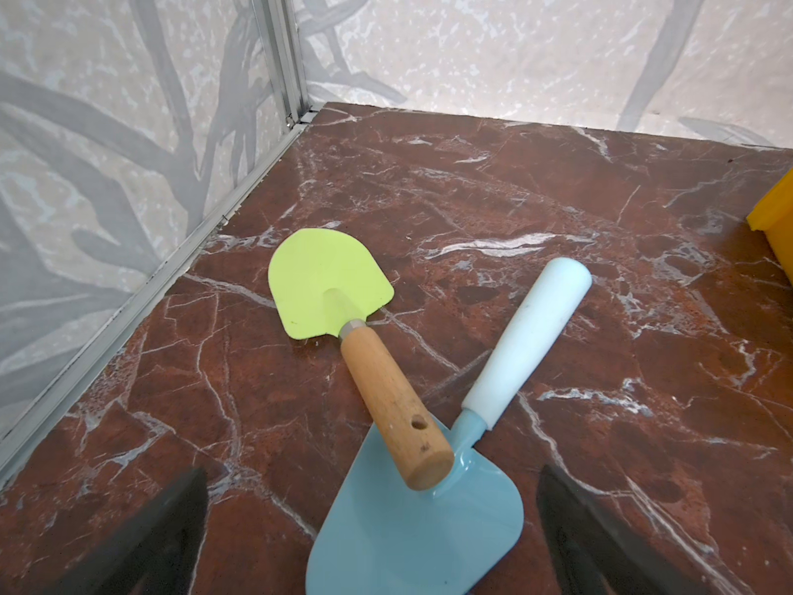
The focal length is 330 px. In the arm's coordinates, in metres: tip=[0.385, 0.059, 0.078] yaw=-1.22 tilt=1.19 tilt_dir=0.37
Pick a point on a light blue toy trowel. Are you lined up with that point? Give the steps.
Light blue toy trowel: pixel (400, 540)
Going straight down, the gripper lands at: (376, 518)
Offset right in the image ≈ 0.009 m
Offset up in the image ≈ -0.007 m
Image right, in the arm's axes = (cos(yaw), sin(yaw)) = (cos(-1.22), sin(-1.22)) = (0.344, -0.939)
Image up, in the arm's axes = (-sin(yaw), cos(yaw)) = (0.939, 0.344)
Move = offset right × image right + offset up × image up = 0.009 × (0.344, -0.939) + (-0.007) × (0.939, 0.344) = (-0.003, -0.011) m
New position = tip + move = (0.385, 0.059) + (-0.003, -0.011) = (0.382, 0.048) m
Length of the move = √((-0.003)² + (-0.011)²) = 0.011 m
Lined up (within 0.02 m)? 0.011 < 0.02, so yes
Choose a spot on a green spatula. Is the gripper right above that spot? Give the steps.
Green spatula: pixel (328, 281)
Going straight down, the gripper lands at: (376, 518)
Offset right in the image ≈ -0.030 m
Offset up in the image ≈ 0.129 m
Image right, in the arm's axes = (cos(yaw), sin(yaw)) = (cos(-1.22), sin(-1.22)) = (0.344, -0.939)
Image up, in the arm's axes = (-sin(yaw), cos(yaw)) = (0.939, 0.344)
Move = offset right × image right + offset up × image up = -0.030 × (0.344, -0.939) + 0.129 × (0.939, 0.344) = (0.111, 0.073) m
New position = tip + move = (0.385, 0.059) + (0.111, 0.073) = (0.496, 0.132) m
Length of the move = √(0.111² + 0.073²) = 0.133 m
Lined up (within 0.02 m)? 0.133 ≥ 0.02, so no
